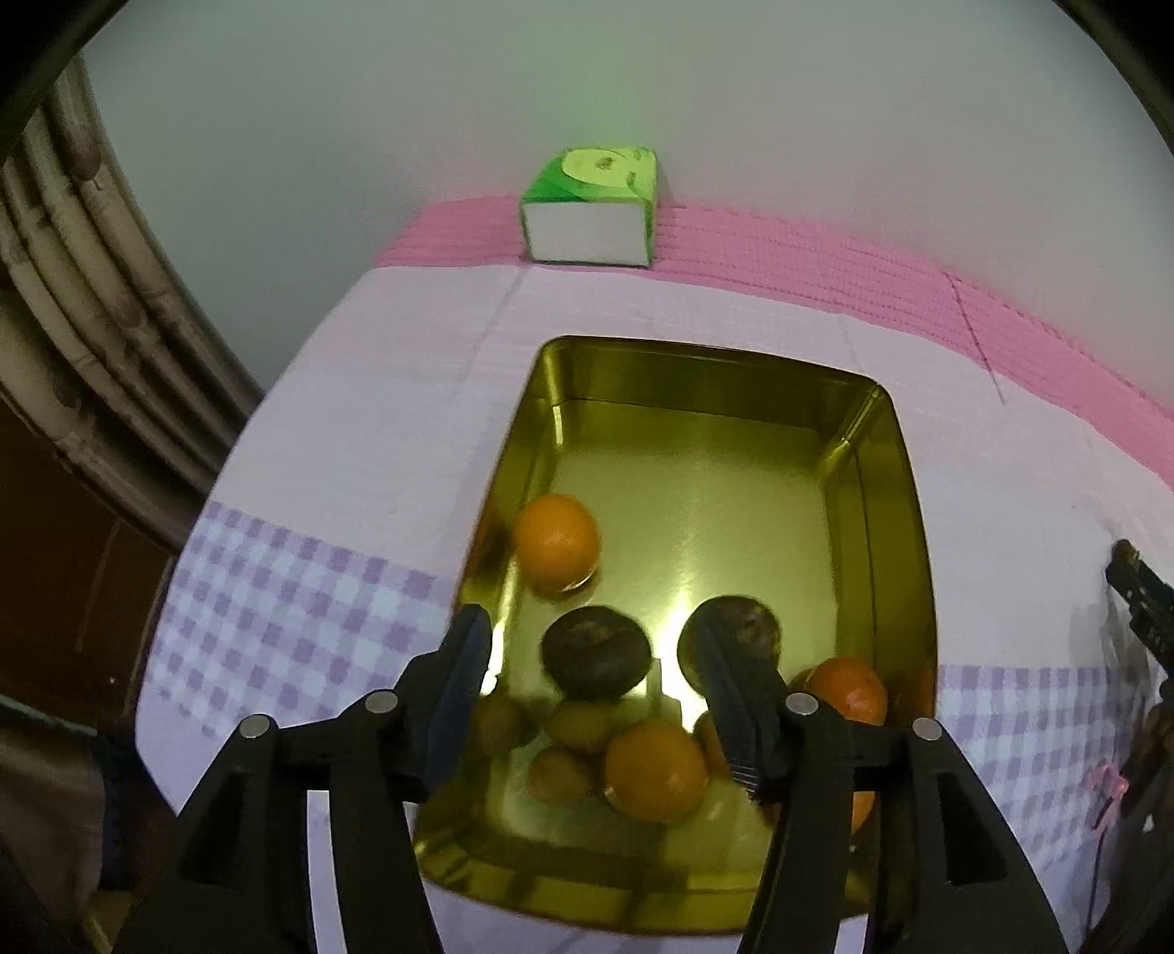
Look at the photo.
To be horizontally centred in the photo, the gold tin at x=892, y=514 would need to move left.
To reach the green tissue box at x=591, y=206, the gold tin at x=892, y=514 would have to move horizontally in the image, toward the left.
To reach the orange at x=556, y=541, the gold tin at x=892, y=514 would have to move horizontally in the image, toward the left.
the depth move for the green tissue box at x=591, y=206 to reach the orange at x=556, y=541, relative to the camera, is closer
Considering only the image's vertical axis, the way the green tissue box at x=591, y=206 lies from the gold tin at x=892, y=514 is up.
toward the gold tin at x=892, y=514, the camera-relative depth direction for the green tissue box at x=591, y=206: closer
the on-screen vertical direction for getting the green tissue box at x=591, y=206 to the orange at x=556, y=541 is down
